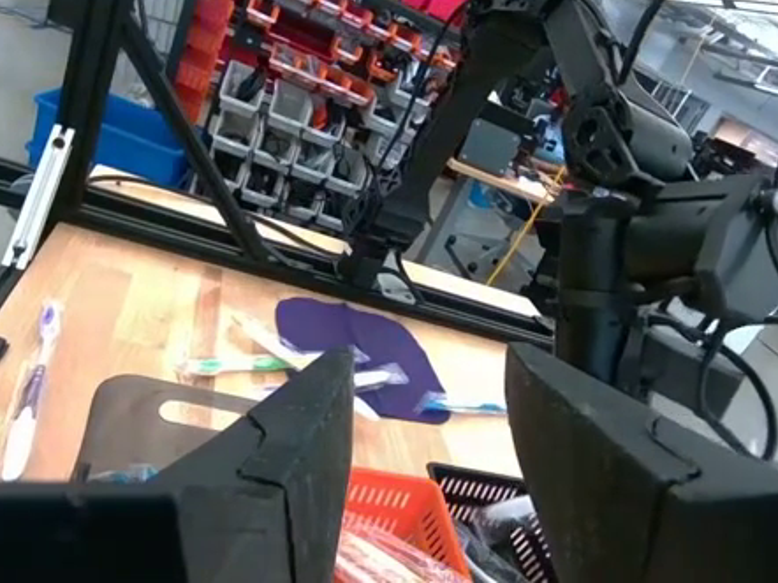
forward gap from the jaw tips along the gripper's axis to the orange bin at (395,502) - 9.4 inches
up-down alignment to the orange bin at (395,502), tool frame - Down 10.1 inches
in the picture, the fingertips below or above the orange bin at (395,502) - Above
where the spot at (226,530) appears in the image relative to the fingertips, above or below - Below
